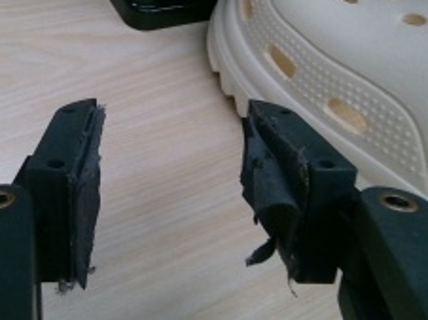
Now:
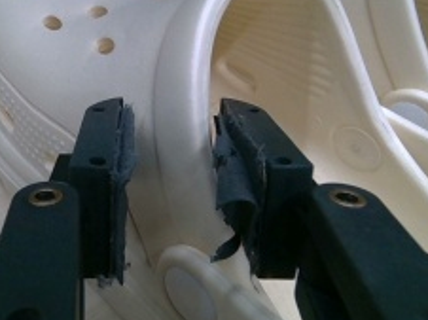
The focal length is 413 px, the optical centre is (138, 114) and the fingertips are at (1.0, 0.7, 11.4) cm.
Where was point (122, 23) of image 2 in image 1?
out of view
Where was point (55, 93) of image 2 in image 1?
[361, 50]
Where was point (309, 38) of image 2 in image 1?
out of view
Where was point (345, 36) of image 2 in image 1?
out of view
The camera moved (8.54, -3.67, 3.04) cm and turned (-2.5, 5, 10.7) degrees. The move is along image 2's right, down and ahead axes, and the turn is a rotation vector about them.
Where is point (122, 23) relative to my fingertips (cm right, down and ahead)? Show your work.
Match in image 1: out of view, so can't triangulate
Estimated depth ≈ 10.7 cm
Right of the camera = (x - centre x) · depth / focal length = (122 - 138) · 10.7 / 413 = -0.4 cm
Down from the camera = (y - centre y) · depth / focal length = (23 - 114) · 10.7 / 413 = -2.4 cm
From the fingertips = (right, down, depth) - fingertips = (-0.4, -2.4, 10.7) - (1.0, 0.7, 11.4) = (-1.4, -3.1, -0.7) cm
If I closed now, would that point be between the fingertips? no
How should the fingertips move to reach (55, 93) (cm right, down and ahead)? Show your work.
Match in image 1: (361, 50)
Lens distortion: small
Without the rotation = (361, 50) rotated by (2.5, -5, -10.7) degrees = (302, -1)
Parallax in x = 302 - 55 = 247 px
Pixels from centre = 302 - 138 = 164 px
Depth = (focal length · move right - pixels from centre · move ahead) / parallax = (413 · 8.54 - 164 · 3.04) / 247 = (3527.02 - 498.56) / 247 = 3028.46 / 247 = 12.3 cm
Right of the camera = (x - centre x) · depth / focal length = (55 - 138) · 12.3 / 413 = -2.5 cm
Down from the camera = (y - centre y) · depth / focal length = (93 - 114) · 12.3 / 413 = -0.6 cm
From the fingertips = (right, down, depth) - fingertips = (-2.5, -0.6, 12.3) - (1.0, 0.7, 11.4) = (-3.5, -1.3, 0.9) cm
If I closed now, would that point be between the fingertips? maybe
